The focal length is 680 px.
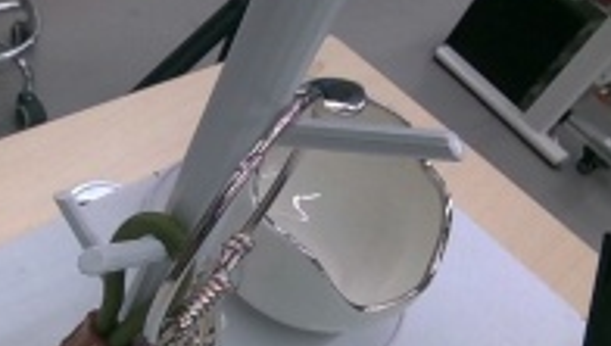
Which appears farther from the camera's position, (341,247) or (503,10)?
(503,10)

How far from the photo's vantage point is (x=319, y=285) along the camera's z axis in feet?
1.011

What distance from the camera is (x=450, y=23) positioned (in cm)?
239.6

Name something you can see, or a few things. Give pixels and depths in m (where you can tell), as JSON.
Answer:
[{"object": "white post", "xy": [285, 26], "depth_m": 0.157}, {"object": "key ring", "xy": [173, 322]}, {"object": "egg-shaped bowl", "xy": [344, 244], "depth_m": 0.395}]

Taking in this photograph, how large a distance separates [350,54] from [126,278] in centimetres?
47.2

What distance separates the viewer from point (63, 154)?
0.425 m

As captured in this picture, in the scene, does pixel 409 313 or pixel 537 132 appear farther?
pixel 537 132

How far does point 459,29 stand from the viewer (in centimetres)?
214.5

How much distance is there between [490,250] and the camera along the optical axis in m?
0.516

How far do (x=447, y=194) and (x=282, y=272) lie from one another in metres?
0.114

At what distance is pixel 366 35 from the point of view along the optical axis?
208.3cm

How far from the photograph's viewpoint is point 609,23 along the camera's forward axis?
1860mm

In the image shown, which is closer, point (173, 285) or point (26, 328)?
point (173, 285)

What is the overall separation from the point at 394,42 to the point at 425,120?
153.6cm

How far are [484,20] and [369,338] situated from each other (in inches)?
72.84

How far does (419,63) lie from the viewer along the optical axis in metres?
2.107

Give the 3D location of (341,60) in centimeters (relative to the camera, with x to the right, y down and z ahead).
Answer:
(3.1, -10.4, 65.7)

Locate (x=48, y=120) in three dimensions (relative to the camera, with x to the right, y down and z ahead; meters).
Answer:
(-0.507, -0.106, 1.292)
